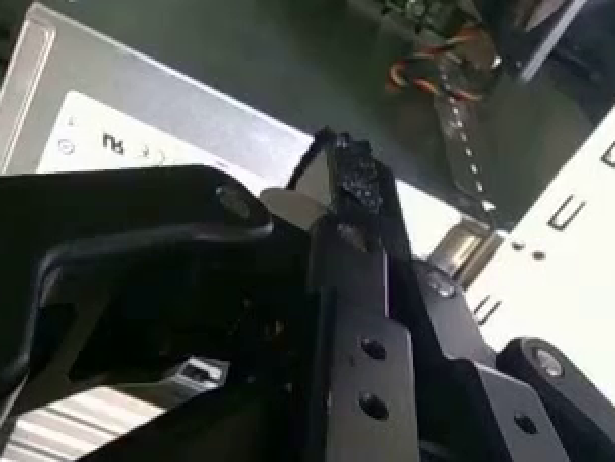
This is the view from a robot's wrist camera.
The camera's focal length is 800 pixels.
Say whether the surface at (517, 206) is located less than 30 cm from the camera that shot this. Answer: Yes
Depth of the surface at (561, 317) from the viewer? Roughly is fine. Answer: The camera is 45 cm from the surface at (561, 317).
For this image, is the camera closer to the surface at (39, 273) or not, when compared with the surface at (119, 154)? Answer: Yes
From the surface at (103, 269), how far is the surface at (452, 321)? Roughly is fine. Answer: approx 5 cm
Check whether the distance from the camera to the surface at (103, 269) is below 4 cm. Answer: No
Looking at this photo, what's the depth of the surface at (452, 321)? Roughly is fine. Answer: Somewhere near 11 cm.
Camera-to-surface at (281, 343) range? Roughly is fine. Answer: Somewhere near 10 cm.
